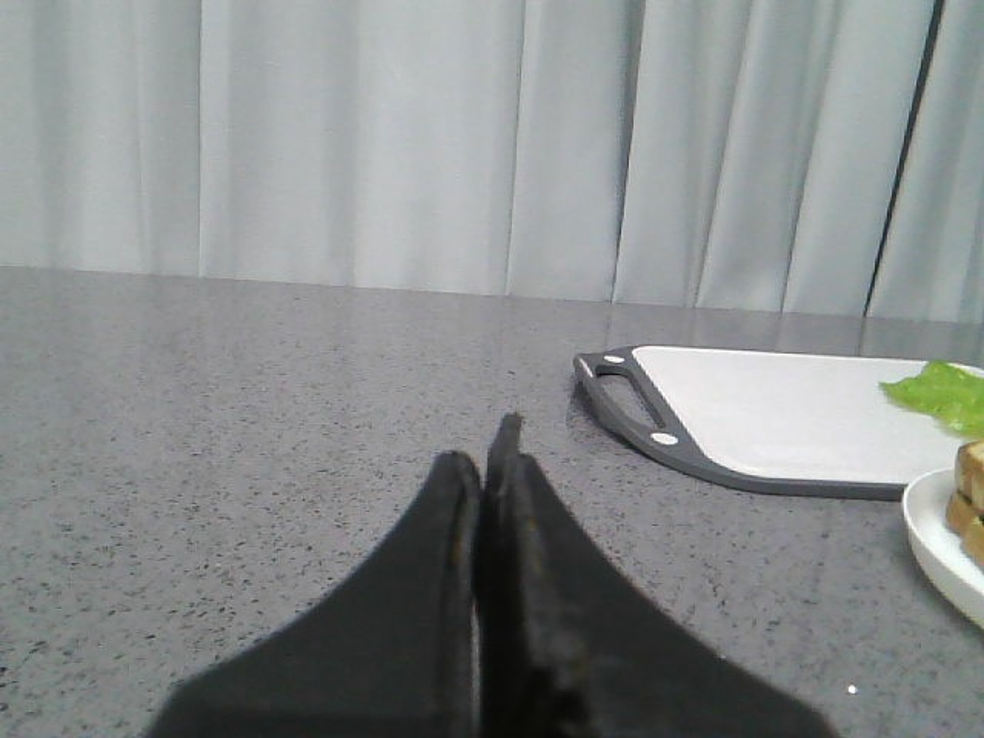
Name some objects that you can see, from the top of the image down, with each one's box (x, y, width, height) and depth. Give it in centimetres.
- white curtain: [0, 0, 984, 321]; 78.1 cm
- white cutting board: [632, 346, 334, 138]; 49.2 cm
- green lettuce leaf: [881, 361, 103, 77]; 51.6 cm
- white plate: [903, 467, 81, 160]; 34.4 cm

